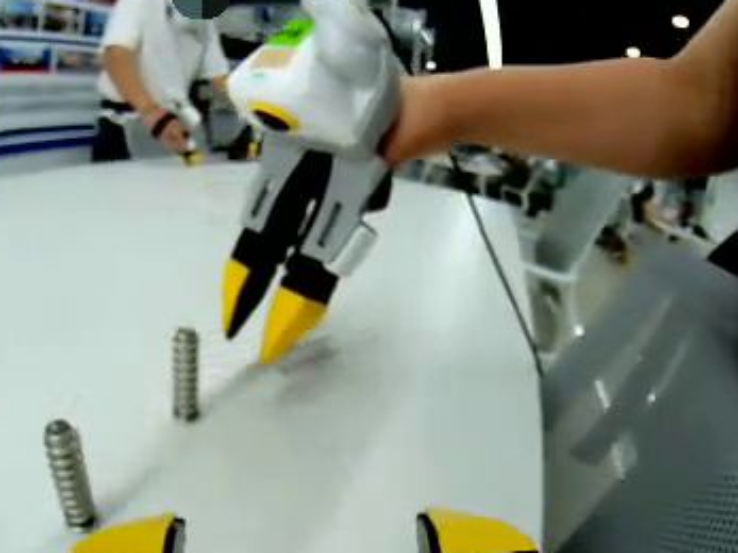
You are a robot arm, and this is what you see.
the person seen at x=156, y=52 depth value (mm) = 1257
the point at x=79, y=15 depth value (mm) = 1792
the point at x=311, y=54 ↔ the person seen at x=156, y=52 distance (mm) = 1415
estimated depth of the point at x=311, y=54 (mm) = 193
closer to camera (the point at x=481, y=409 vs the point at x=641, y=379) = point at x=641, y=379
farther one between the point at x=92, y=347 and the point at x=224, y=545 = point at x=92, y=347
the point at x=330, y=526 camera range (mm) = 192
